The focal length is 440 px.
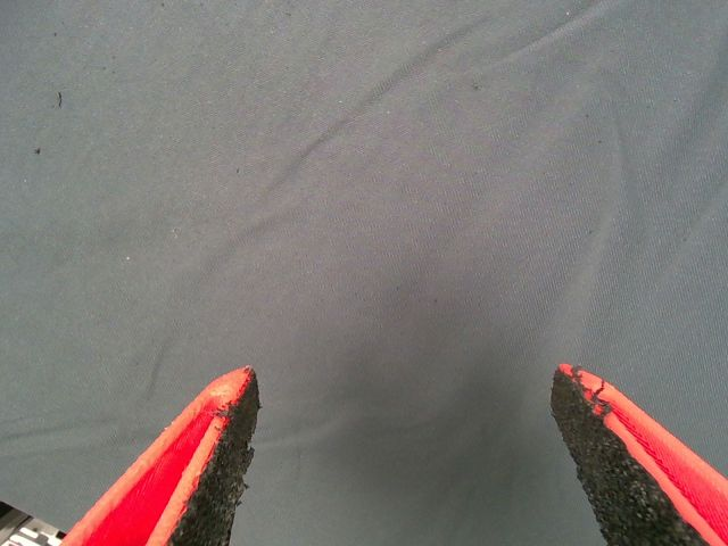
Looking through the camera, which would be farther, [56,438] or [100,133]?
[56,438]

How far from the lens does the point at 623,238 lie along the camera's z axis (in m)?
0.20

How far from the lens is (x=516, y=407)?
8.26 inches

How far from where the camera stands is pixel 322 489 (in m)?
0.21

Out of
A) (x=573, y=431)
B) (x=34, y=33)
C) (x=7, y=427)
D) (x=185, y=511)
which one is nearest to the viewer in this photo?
(x=185, y=511)

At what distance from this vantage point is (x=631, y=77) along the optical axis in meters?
0.19

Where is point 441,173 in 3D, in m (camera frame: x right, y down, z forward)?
(0.032, -0.047, 0.190)

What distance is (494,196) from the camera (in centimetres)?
19.3

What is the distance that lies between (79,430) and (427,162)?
0.20m

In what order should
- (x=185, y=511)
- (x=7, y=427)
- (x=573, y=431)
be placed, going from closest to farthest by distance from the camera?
(x=185, y=511) → (x=573, y=431) → (x=7, y=427)

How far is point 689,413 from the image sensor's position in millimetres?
214

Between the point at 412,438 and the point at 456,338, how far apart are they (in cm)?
5.3

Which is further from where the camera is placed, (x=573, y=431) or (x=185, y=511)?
(x=573, y=431)

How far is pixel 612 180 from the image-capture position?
19.4cm

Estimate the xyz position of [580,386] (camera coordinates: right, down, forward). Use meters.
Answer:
(0.042, 0.021, 0.086)

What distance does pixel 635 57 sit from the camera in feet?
0.61

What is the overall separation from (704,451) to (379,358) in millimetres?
172

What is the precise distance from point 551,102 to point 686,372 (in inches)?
5.70

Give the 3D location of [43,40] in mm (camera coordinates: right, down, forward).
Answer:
(-130, -97, 174)

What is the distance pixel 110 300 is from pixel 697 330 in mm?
273

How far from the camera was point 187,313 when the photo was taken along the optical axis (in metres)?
0.20

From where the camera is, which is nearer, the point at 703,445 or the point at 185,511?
the point at 185,511
